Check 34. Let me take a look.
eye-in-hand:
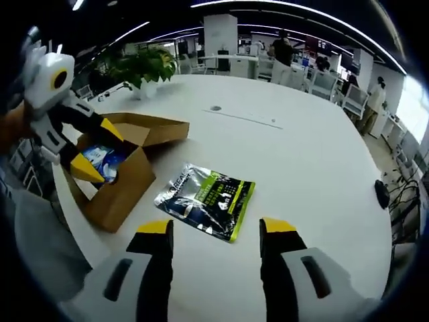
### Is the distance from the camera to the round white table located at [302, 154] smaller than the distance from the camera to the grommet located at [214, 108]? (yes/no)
Yes.

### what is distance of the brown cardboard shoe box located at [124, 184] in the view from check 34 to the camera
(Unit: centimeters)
20.1 centimeters.

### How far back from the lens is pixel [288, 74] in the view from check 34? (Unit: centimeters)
204.1 centimeters.

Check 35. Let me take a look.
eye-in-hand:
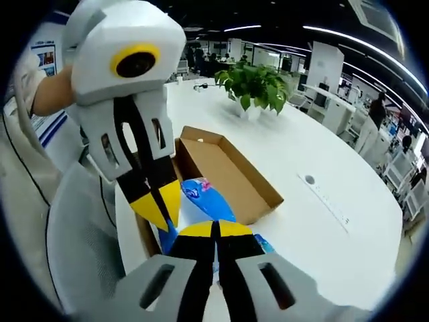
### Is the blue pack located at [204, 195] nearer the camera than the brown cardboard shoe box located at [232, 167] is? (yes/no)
Yes.

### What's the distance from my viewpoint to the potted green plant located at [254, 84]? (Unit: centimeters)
53.4 centimeters.

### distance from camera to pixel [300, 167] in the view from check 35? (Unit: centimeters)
45.2 centimeters.

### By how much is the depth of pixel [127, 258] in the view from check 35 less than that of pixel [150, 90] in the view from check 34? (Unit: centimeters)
44.0 centimeters.

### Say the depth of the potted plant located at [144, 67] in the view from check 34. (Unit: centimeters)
51.3 centimeters.

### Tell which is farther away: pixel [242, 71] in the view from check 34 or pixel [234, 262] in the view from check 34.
Pixel [242, 71] in the view from check 34.

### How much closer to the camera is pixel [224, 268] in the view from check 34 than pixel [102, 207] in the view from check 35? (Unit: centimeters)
12.8 centimeters.

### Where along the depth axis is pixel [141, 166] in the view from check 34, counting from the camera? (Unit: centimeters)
23.5 centimeters.

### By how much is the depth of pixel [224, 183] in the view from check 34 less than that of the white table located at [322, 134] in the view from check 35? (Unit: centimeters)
38.2 centimeters.

